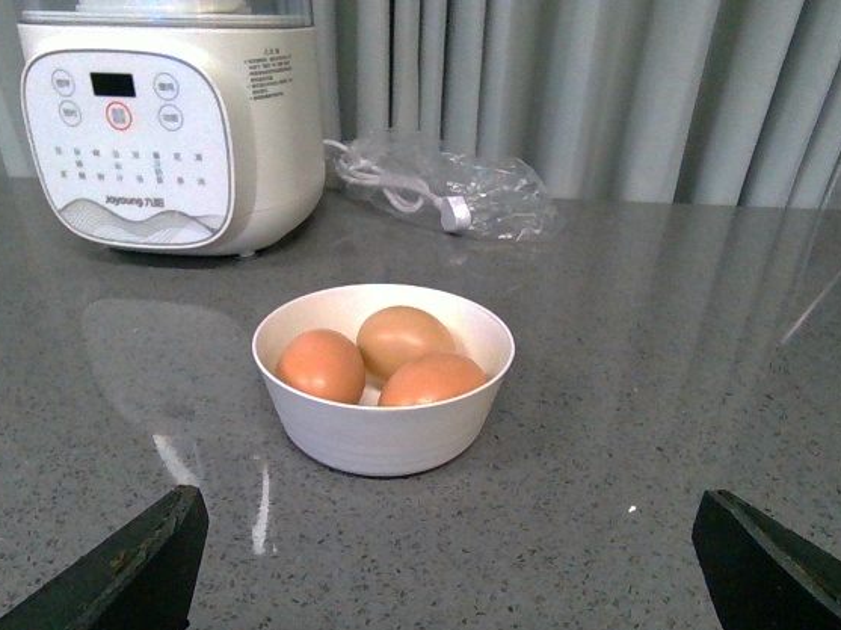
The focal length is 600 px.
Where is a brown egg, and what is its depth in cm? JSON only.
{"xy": [320, 363], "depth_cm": 26.9}
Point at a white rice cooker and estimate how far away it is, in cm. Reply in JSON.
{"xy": [172, 117], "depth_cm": 40.1}
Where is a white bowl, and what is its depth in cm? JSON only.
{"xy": [364, 438], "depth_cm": 24.2}
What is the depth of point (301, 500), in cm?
25.2
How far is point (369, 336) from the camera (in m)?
0.300
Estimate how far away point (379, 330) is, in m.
0.298
